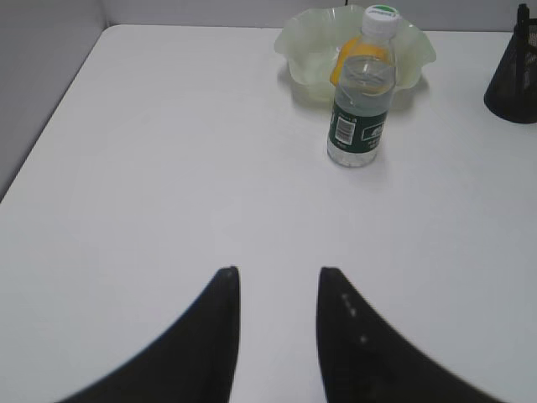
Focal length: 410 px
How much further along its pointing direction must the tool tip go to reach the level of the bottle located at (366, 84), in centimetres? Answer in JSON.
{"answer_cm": 31}
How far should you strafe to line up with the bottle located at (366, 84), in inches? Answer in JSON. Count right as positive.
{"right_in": 4}
